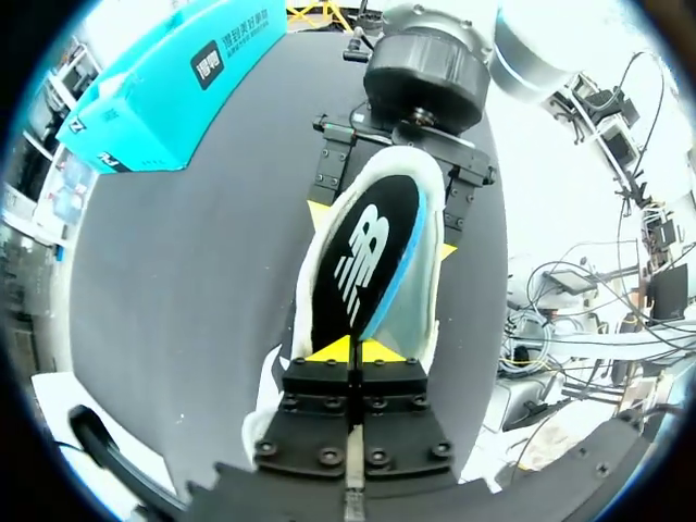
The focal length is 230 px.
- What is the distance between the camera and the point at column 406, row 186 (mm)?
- 115mm
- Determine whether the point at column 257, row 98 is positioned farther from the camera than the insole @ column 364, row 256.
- yes
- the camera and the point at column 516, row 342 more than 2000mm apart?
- no
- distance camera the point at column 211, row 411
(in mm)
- 166mm
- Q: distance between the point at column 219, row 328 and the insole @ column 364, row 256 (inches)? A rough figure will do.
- 7in
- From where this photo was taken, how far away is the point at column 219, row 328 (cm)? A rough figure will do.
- 19cm
